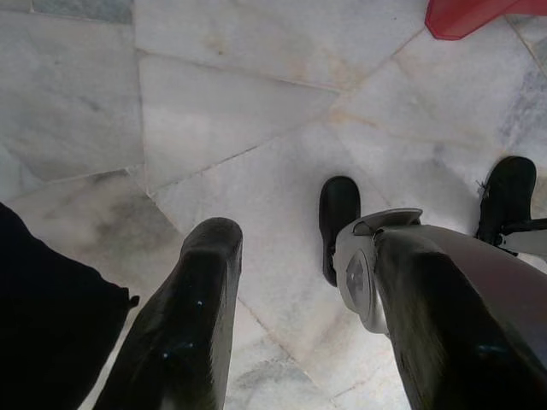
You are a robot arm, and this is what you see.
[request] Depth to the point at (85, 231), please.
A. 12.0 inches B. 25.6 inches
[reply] B. 25.6 inches
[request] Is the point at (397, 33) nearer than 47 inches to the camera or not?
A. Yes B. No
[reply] A. Yes
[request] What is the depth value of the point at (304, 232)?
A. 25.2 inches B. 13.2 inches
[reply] A. 25.2 inches
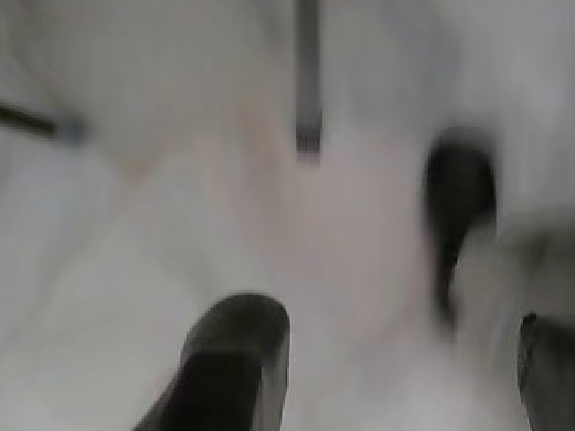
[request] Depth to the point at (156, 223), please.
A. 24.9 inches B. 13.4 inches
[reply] A. 24.9 inches
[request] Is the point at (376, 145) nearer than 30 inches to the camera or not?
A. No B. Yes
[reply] B. Yes
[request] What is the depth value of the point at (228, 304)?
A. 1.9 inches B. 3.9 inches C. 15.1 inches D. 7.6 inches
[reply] B. 3.9 inches
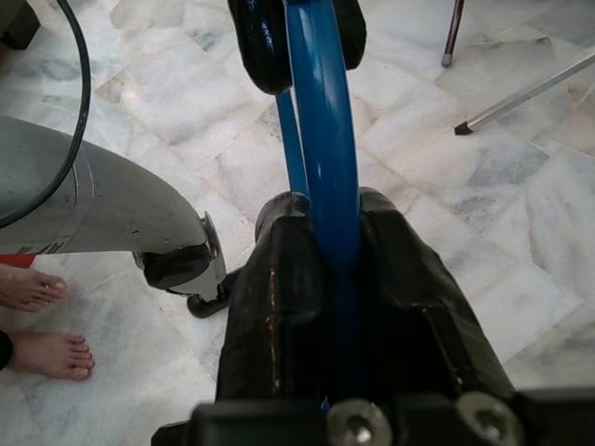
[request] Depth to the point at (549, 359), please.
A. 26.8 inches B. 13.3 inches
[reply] A. 26.8 inches
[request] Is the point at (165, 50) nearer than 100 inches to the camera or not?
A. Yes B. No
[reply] A. Yes
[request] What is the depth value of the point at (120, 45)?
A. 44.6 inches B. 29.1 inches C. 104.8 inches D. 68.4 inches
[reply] A. 44.6 inches
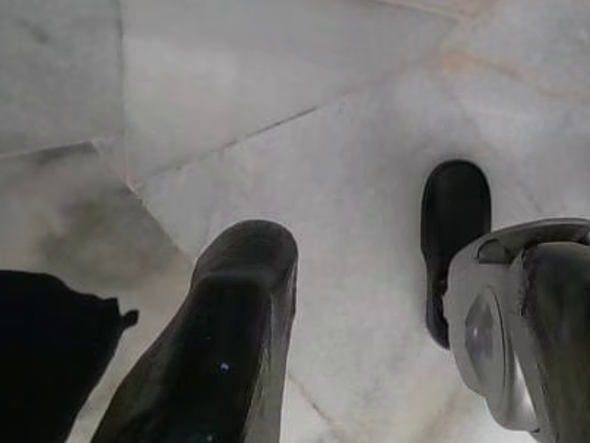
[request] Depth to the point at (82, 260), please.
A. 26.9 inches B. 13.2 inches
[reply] A. 26.9 inches
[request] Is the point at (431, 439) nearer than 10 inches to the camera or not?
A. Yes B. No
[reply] B. No
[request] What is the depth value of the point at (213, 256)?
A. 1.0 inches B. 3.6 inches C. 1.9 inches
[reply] B. 3.6 inches
